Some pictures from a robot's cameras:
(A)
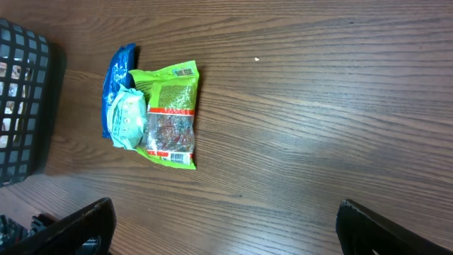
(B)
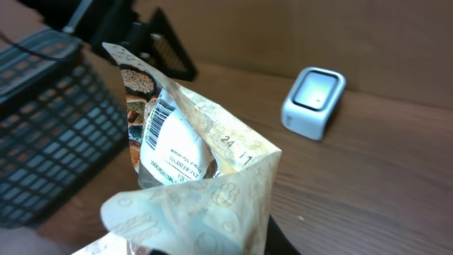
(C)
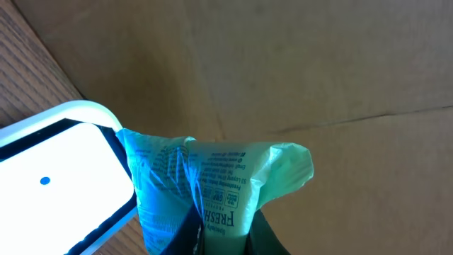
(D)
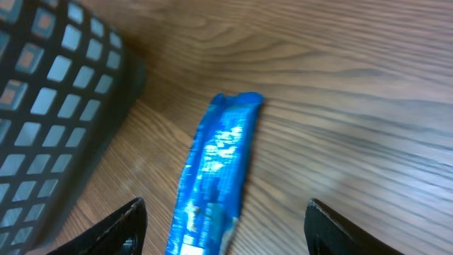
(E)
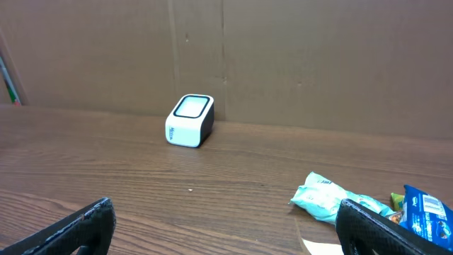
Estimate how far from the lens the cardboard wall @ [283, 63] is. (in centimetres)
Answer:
The camera's distance to the cardboard wall @ [283, 63] comes out to 56 centimetres.
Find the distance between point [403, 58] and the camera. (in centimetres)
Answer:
The distance from the camera to point [403, 58] is 49 centimetres.
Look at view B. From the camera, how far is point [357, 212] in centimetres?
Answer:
Point [357, 212] is at a depth of 37 centimetres.
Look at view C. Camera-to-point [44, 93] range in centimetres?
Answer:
The camera is separated from point [44, 93] by 20 centimetres.
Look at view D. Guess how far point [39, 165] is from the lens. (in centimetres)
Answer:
The depth of point [39, 165] is 25 centimetres.
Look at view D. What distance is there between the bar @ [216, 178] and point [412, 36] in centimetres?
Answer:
Taking depth into account, the bar @ [216, 178] and point [412, 36] are 18 centimetres apart.
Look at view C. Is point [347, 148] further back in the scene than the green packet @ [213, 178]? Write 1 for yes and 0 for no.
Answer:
1
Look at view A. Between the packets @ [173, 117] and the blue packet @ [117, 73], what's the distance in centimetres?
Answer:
The vector from the packets @ [173, 117] to the blue packet @ [117, 73] has a length of 15 centimetres.
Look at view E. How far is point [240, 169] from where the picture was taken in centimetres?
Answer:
The picture puts point [240, 169] at a depth of 45 centimetres.
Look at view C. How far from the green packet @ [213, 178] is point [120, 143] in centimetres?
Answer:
The direct distance between point [120, 143] and the green packet @ [213, 178] works out to 10 centimetres.
